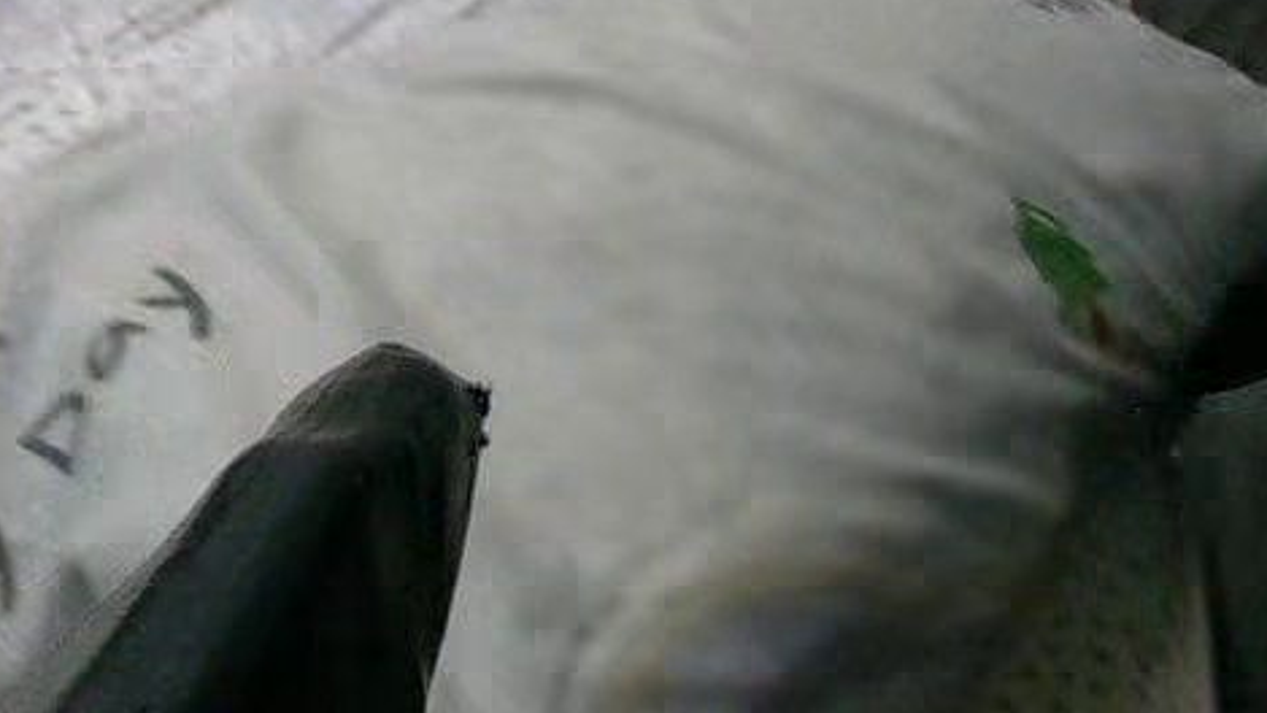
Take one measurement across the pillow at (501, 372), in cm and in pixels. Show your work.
Physical span ≈ 26.7 cm
Edges: (168, 133), (950, 693)
Span in the image = √((950 - 168)² + (693 - 133)²) = 962 px
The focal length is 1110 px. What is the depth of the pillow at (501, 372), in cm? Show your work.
Depth = focal length × physical span / span in the image = 1110 × 26.7 / 962 = 30.8 cm
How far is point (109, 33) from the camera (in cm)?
56.5
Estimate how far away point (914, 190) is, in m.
0.34
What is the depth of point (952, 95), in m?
0.39
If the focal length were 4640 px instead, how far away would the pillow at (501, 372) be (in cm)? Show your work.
Depth = focal length × physical span / span in the image = 4640 × 26.7 / 962 = 128.8 cm
